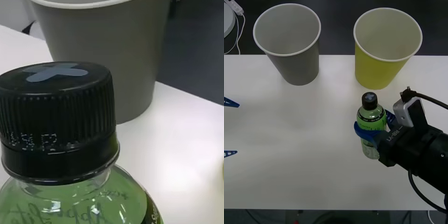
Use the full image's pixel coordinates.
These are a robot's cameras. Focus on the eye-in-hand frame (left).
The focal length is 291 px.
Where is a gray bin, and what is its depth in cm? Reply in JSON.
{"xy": [107, 12], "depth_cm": 31.8}
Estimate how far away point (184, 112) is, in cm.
49.6
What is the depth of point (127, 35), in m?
0.349
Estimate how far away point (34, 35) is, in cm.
202.0
